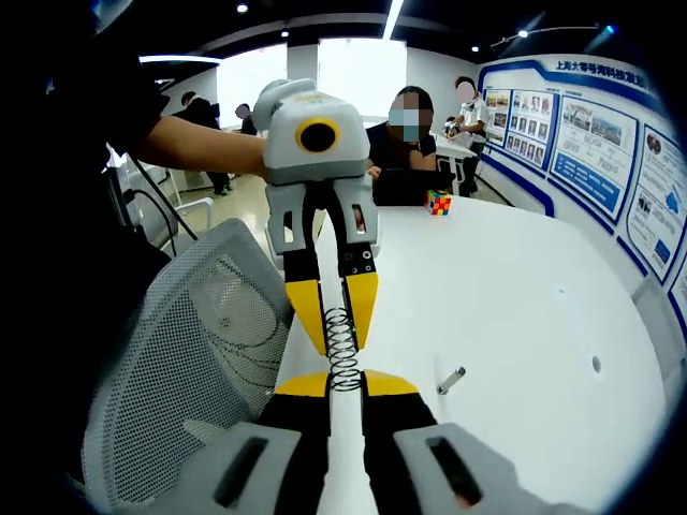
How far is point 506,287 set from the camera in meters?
0.380

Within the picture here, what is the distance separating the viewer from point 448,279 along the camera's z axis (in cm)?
39.8

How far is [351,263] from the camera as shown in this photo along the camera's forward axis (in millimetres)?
151

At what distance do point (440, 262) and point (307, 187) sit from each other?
354mm

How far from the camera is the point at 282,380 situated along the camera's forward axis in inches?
9.85

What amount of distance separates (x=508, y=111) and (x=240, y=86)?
17.078 feet

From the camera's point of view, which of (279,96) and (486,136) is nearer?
(279,96)

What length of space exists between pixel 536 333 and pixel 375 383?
0.383 m

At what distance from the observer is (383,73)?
3.172m

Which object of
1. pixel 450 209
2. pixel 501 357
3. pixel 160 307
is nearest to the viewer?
pixel 160 307

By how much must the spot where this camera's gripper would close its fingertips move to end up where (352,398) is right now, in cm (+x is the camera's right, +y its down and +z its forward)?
(0.2, 9.6, 11.1)

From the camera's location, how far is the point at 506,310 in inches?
13.13

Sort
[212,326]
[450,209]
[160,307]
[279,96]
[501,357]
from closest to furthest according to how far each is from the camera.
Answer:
[279,96] → [160,307] → [212,326] → [501,357] → [450,209]

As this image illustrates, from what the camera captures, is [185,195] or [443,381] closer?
[443,381]

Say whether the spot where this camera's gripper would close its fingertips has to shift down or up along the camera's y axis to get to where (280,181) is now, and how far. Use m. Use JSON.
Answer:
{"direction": "up", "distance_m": 0.125}

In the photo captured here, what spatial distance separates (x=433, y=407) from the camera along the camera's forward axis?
0.222 m

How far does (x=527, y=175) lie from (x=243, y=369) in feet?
11.491

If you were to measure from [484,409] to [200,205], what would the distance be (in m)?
1.559

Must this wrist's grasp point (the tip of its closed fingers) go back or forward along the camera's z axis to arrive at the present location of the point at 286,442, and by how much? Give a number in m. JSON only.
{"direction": "back", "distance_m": 0.079}

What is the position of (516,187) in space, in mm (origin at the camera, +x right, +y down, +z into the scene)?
(2465, -1143, 2476)

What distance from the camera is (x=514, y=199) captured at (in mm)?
2559

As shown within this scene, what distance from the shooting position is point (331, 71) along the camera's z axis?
3238 millimetres

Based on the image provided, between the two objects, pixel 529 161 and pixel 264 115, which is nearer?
pixel 264 115

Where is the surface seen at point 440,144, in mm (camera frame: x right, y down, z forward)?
(920, -1199, 1874)

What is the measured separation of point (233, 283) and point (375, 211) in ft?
0.704

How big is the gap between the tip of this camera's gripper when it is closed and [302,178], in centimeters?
13.7

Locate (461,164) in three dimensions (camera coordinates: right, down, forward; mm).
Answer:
(1199, -1067, 2009)
